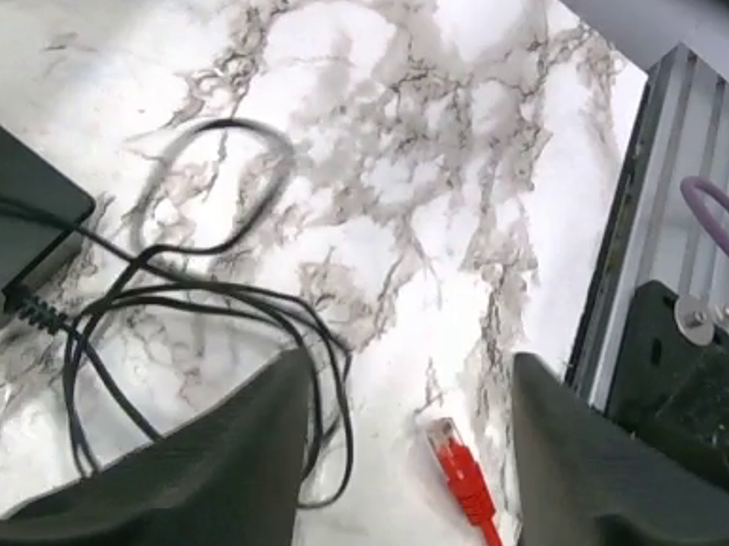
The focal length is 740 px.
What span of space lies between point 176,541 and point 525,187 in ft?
1.089

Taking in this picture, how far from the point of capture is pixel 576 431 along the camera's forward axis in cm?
9.8

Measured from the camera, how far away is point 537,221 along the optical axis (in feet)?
1.240

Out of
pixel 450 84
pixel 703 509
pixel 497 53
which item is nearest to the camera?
pixel 703 509

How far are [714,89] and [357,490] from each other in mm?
400

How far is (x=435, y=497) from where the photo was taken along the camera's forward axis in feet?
0.958

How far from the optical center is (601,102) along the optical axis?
17.49 inches

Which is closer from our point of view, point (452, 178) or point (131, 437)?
point (131, 437)

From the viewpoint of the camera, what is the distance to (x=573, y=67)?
0.444 meters

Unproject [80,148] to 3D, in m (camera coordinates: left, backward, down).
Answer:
(0.104, -0.285, -0.046)

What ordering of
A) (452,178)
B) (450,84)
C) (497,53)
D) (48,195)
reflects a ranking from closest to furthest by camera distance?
(48,195) → (452,178) → (450,84) → (497,53)

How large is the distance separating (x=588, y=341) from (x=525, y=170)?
9.6 centimetres

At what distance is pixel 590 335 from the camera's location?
1.189ft

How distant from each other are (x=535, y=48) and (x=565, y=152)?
0.235 ft

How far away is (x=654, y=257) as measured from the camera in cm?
40.7

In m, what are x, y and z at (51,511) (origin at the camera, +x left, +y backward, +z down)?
(0.031, -0.076, 0.023)

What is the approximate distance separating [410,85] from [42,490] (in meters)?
0.245

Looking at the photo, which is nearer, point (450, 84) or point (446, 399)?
point (446, 399)

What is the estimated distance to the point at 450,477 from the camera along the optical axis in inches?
11.24

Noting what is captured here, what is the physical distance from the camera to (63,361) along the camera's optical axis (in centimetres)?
25.3

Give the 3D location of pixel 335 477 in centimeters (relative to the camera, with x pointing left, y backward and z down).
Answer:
(1.0, -27.8, 7.6)

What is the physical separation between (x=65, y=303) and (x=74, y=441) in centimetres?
4.7

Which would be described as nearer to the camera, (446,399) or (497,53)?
(446,399)
